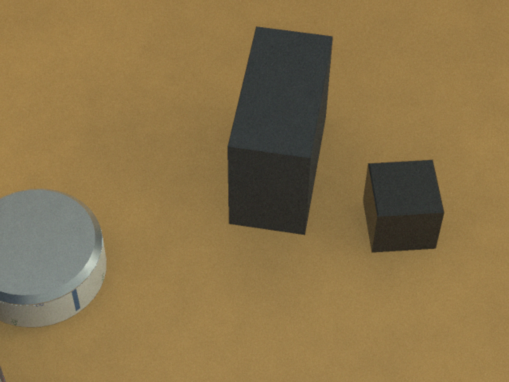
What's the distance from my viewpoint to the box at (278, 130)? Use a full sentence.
The distance from the camera to the box at (278, 130) is 0.704 m.
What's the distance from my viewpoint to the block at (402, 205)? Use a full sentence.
The distance from the camera to the block at (402, 205) is 0.721 m.
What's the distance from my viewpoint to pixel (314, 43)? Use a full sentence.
The distance from the camera to pixel (314, 43) is 0.747 m.
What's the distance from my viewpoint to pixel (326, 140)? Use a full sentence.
The distance from the camera to pixel (326, 140) is 0.805 m.
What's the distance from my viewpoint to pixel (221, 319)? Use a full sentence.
The distance from the camera to pixel (221, 319) is 0.719 m.
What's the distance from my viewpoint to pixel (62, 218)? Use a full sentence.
The distance from the camera to pixel (62, 218) is 0.721 m.
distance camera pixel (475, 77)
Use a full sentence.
Looking through the camera, pixel (475, 77) is about 0.840 m away.
